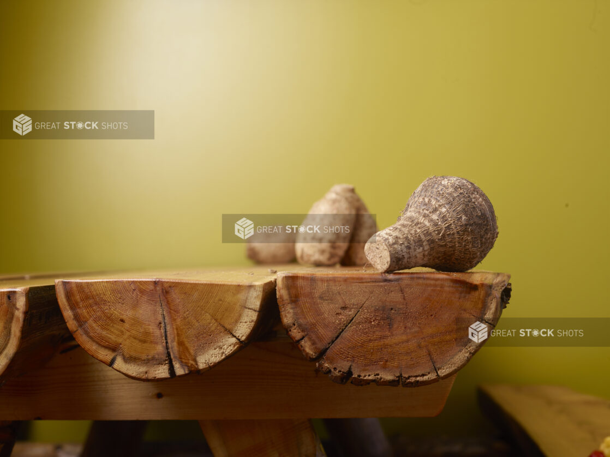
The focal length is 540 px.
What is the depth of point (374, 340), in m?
0.43
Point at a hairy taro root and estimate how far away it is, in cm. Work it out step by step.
Pixel: (438, 228)
Endpoints: (368, 259), (491, 206)
Size in the image = sqrt((491 - 368)^2 + (259 - 206)^2) = 134 px
True size ≈ 12.0 cm
Distance from the camera = focal length * true size / size in the image = 540 * 12.0 / 134 = 48.4 cm
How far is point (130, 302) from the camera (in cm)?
42.4
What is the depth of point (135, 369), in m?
0.42
